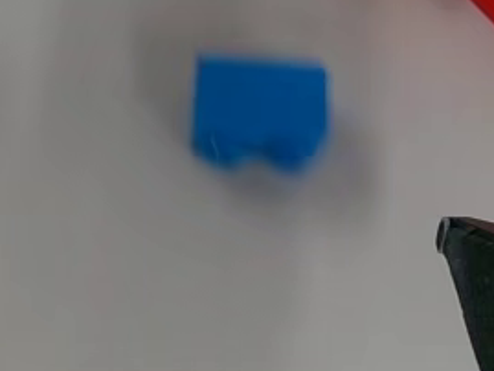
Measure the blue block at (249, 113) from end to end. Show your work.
Real span ≈ 3.1 cm
Edges: (193, 109), (329, 120)
Apparent span = sqrt((329 - 193)^2 + (120 - 109)^2) = 136 px
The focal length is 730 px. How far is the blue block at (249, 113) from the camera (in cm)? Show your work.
Distance from the camera = focal length * real span / apparent span = 730 * 3.1 / 136 = 16.6 cm
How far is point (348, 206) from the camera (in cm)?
17.5
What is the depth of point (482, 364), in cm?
9.4
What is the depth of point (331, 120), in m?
0.18
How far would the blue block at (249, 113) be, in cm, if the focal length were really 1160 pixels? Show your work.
Distance from the camera = focal length * real span / apparent span = 1160 * 3.1 / 136 = 26.4 cm
